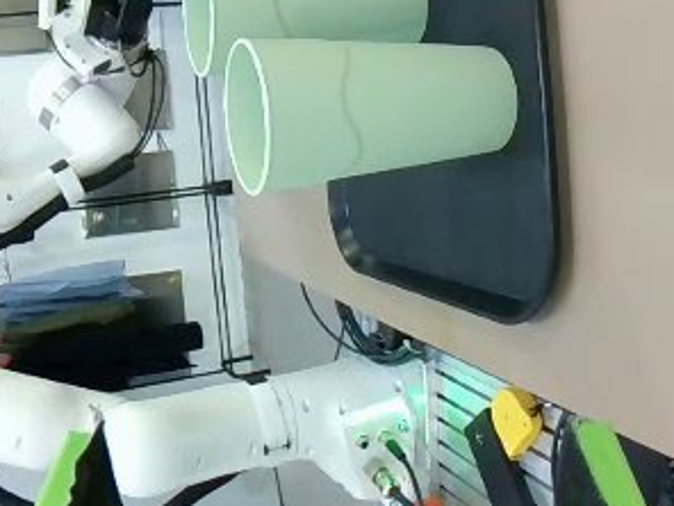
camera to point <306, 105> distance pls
roughly 41.9 cm
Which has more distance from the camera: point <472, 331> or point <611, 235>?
point <472, 331>
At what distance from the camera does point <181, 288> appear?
roughly 426.2 cm
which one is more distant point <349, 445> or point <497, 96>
point <349, 445>
